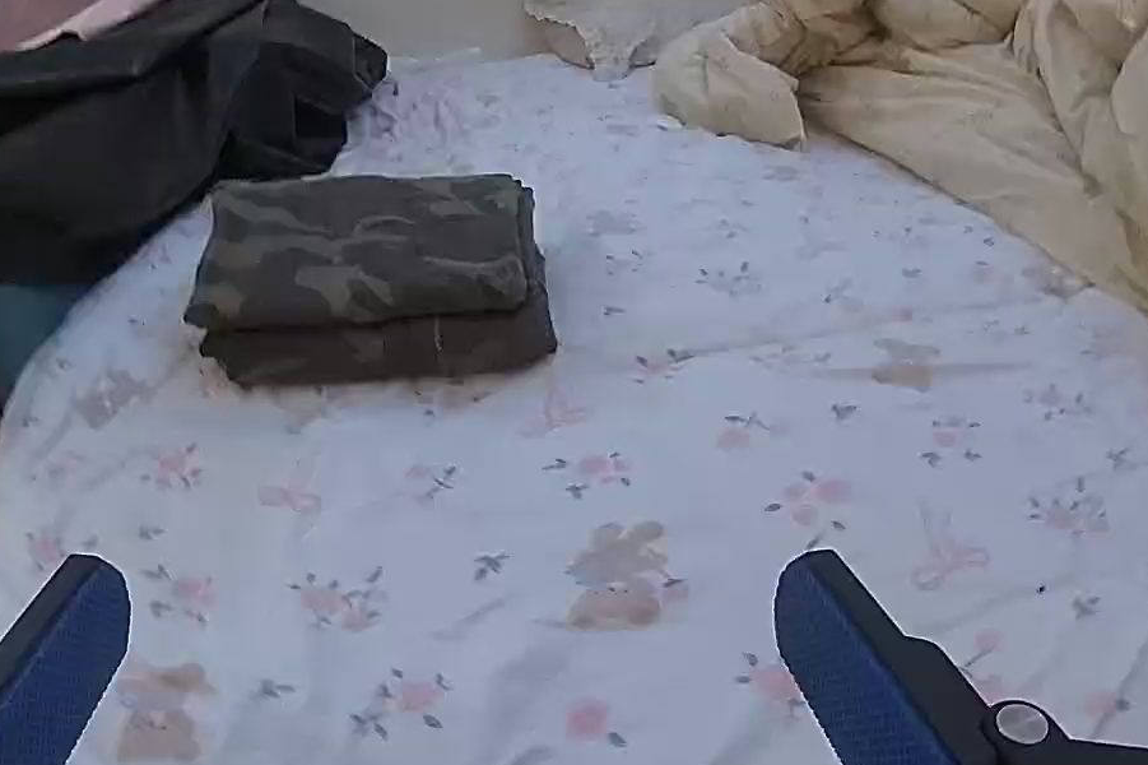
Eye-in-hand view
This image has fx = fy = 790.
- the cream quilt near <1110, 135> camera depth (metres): 0.52
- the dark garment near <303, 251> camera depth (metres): 0.56
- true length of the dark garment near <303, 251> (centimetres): 24
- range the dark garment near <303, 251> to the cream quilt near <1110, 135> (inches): 28
